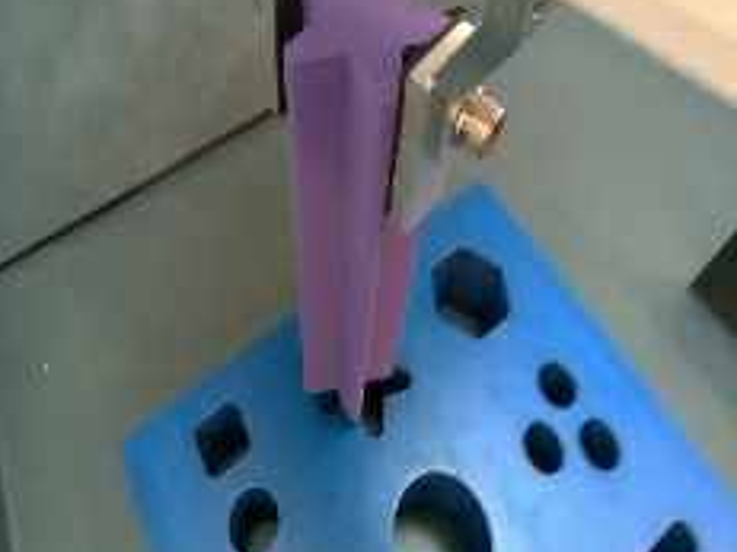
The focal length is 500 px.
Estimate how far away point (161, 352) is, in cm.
30.8
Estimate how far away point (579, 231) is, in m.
0.34
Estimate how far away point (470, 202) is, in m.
0.29
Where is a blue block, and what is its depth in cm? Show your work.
Position in the image: (579, 508)
Opposite edges: (157, 416), (668, 416)
Size in the image = 668 - 157 = 511 px
Real size ≈ 24.0 cm
Distance from the camera = focal length * real size / size in the image = 500 * 24.0 / 511 = 23.5 cm
